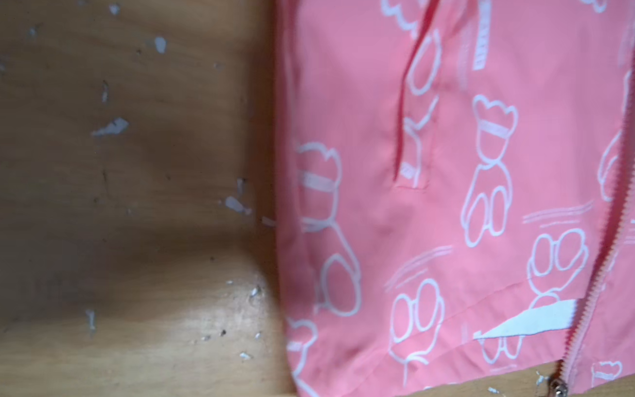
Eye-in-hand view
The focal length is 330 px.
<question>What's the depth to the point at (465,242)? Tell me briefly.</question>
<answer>6.3 inches or so.</answer>
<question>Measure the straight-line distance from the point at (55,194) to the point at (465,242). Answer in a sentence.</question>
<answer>That's roughly 6.7 inches.</answer>
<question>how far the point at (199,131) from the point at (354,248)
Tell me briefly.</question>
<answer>About 2.9 inches apart.</answer>
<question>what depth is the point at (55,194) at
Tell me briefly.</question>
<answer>Close to 4.3 inches.</answer>
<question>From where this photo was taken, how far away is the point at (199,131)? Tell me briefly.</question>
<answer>Depth: 4.8 inches.</answer>
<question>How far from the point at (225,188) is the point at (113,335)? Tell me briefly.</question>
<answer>Around 2.8 inches, point to point.</answer>
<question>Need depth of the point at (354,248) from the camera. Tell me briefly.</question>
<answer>About 5.3 inches.</answer>
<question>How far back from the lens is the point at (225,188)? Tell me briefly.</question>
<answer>Depth: 5.1 inches.</answer>
